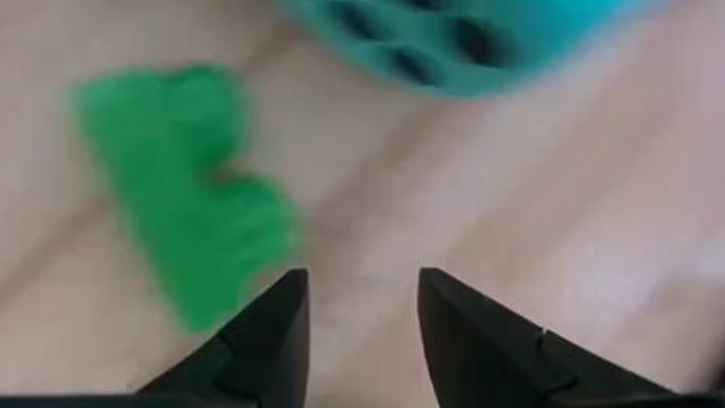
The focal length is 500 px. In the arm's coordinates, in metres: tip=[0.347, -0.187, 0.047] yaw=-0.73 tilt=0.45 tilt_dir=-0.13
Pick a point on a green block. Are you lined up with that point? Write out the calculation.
Green block: pixel (185, 204)
Spot straight below the gripper: (283, 241)
Offset right in the image ≈ -0.033 m
Offset up in the image ≈ 0.016 m
Image right, in the arm's axes = (cos(yaw), sin(yaw)) = (cos(-0.73), sin(-0.73)) = (0.745, -0.667)
Image up, in the arm's axes = (-sin(yaw), cos(yaw)) = (0.667, 0.745)
Move = offset right * image right + offset up * image up = -0.033 * (0.745, -0.667) + 0.016 * (0.667, 0.745) = (-0.014, 0.034) m
Target = tip + move = (0.347, -0.187) + (-0.014, 0.034) = (0.333, -0.153) m
Distance to move = sqrt((-0.014)^2 + 0.034^2) = 0.037 m
Lined up (within 0.02 m)? 0.037 >= 0.02, so no
